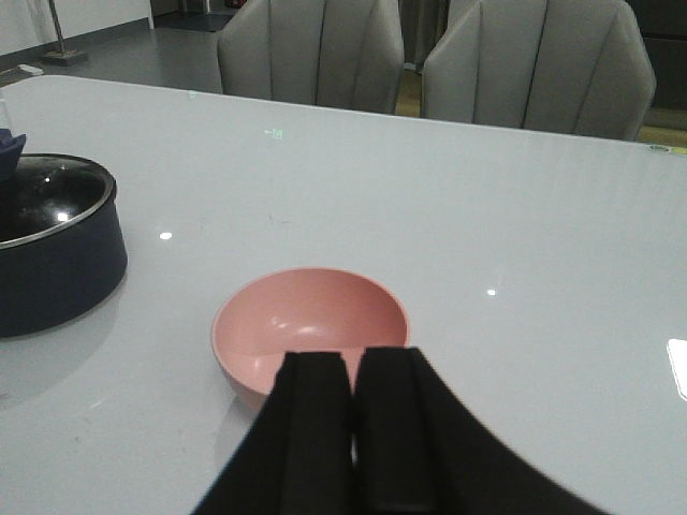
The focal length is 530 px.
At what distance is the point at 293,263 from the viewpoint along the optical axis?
51.9 cm

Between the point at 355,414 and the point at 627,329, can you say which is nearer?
the point at 355,414

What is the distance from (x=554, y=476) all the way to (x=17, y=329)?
401 mm

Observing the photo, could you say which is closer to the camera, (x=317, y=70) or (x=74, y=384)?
(x=74, y=384)

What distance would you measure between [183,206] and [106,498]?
14.17 inches

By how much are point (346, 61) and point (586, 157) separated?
0.74 metres

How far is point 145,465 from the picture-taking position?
0.33 meters

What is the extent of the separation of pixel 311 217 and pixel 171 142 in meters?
0.31

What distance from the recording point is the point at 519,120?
48.51 inches

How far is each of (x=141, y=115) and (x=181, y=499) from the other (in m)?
0.70

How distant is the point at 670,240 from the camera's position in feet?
1.86

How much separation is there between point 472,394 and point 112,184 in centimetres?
34.3

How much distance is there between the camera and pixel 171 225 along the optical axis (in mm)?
575

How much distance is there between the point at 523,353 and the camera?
41.9 centimetres

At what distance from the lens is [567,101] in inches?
45.81

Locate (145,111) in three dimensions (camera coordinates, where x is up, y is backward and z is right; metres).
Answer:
(0.223, -0.887, -0.326)

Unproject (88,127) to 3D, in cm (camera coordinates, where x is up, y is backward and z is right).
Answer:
(18.2, -82.4, -39.0)

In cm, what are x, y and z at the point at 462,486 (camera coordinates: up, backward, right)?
(-3.1, -6.8, 1.6)

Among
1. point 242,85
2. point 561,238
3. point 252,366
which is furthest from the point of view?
point 242,85

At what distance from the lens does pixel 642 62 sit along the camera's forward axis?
103.4 centimetres

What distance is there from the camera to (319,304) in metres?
0.41

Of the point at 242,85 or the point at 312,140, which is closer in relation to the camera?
the point at 312,140

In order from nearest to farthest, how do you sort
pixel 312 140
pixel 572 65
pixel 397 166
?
pixel 397 166 < pixel 312 140 < pixel 572 65
